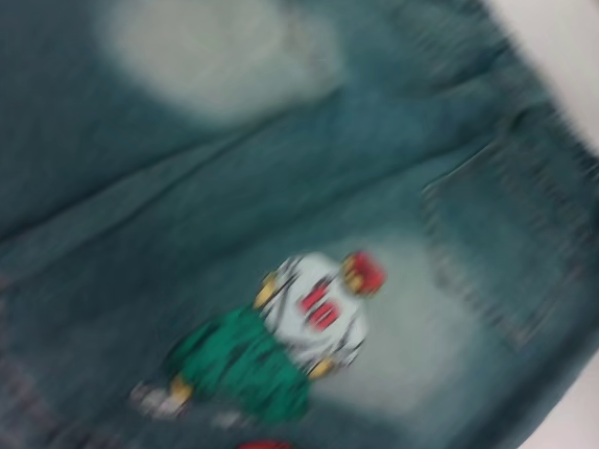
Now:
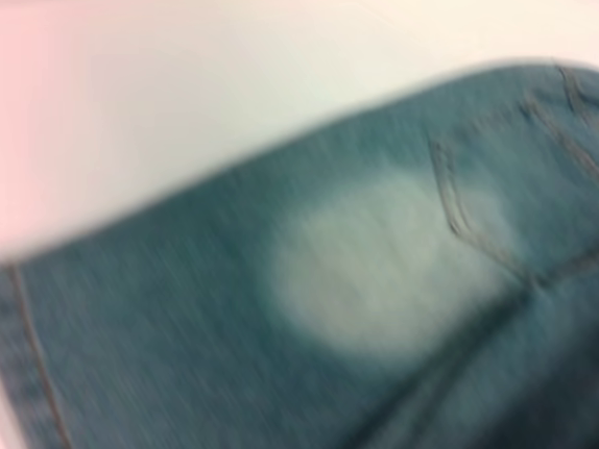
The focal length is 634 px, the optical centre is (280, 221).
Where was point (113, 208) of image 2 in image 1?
out of view
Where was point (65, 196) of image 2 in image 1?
out of view
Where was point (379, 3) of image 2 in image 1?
out of view
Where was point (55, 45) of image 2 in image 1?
out of view
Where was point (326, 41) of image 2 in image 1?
out of view
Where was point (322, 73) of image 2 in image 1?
out of view
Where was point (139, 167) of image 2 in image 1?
out of view
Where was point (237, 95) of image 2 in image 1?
out of view
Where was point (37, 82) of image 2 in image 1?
out of view
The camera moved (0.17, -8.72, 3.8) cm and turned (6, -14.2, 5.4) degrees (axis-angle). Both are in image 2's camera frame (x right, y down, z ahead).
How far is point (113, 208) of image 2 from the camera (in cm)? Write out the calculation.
In image 1: out of view, so can't triangulate
Depth by eye ≈ 29.7 cm
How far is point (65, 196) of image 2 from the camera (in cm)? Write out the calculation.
In image 1: out of view, so can't triangulate
Depth by eye ≈ 29.2 cm
